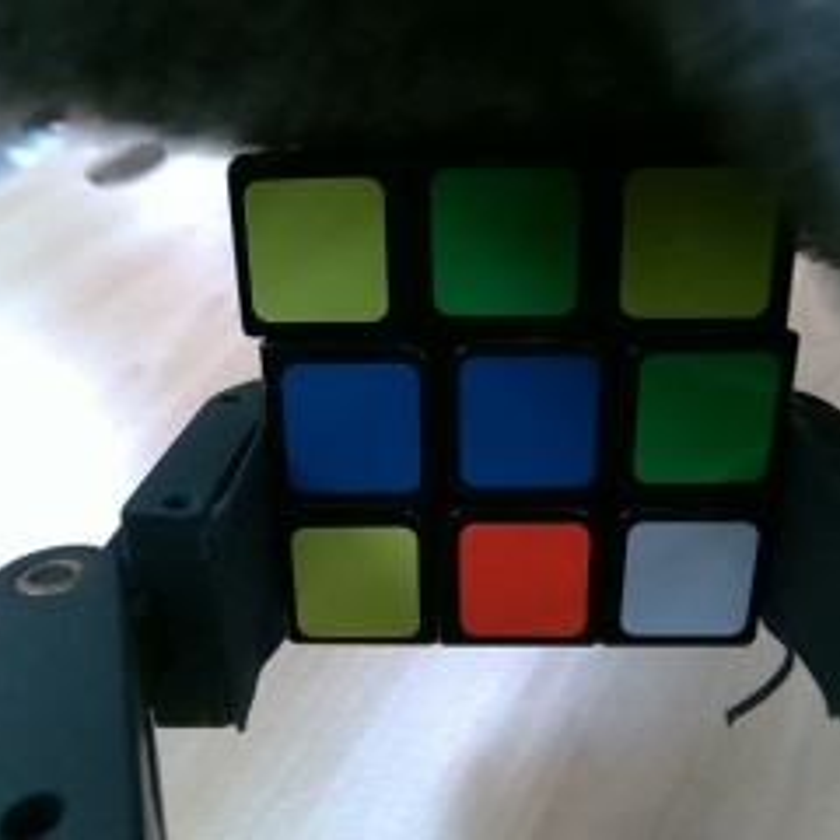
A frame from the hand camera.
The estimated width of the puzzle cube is 57 millimeters.
